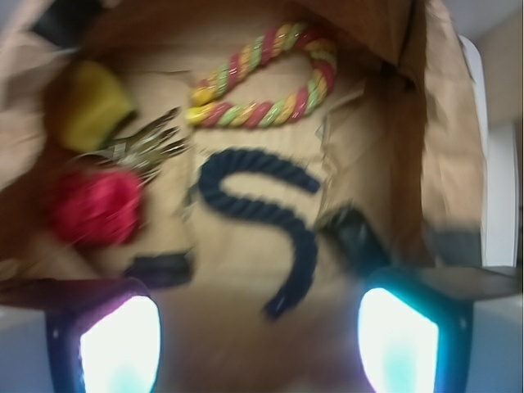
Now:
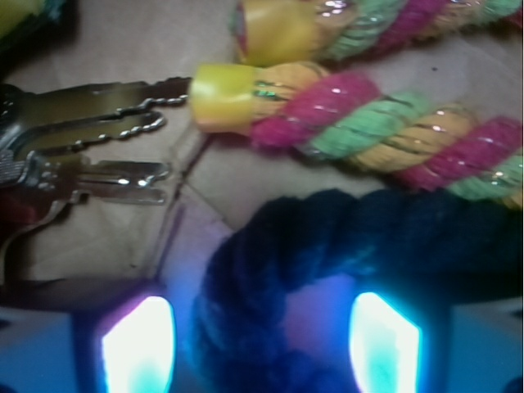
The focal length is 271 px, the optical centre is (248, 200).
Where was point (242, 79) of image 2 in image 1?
[198, 110]
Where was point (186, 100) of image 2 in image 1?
[185, 119]
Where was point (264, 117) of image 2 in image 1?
[206, 117]
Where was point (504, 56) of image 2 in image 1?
[265, 76]
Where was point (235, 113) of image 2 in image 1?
[199, 118]
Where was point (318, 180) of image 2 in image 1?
[227, 129]
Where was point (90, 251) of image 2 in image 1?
[169, 176]
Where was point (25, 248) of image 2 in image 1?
[144, 186]
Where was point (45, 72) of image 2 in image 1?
[132, 127]
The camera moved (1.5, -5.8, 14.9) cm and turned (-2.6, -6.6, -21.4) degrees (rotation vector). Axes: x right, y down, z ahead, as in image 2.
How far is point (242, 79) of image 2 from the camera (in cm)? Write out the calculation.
In image 1: (198, 110)
Lens distortion: small
Corrected for the turn = (198, 110) rotated by (2.6, 6.6, 21.4) degrees = (267, 91)
Shift in x = 267 - 242 = 25 px
Pixels from centre = 267 - 248 = 19 px
Depth = (focal length × move right - pixels from centre × move ahead) / shift = (271 × 1.5 - 19 × 14.9) / 25 = (406.5 - 283.1) / 25 = 123.4 / 25 = 4.9 cm
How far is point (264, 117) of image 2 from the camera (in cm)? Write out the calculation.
In image 1: (206, 117)
Lens distortion: small
Corrected for the turn = (206, 117) rotated by (2.6, 6.6, 21.4) degrees = (272, 100)
Shift in y = 100 - 117 = -17 px
Pixels from centre = 100 - 200 = -100 px
Depth = (focal length × move down - pixels from centre × move ahead) / shift = (271 × (-5.8) - (-100) × 14.9) / (-17) = (-1571.8 - (-1490)) / (-17) = -81.8 / (-17) = 4.8 cm
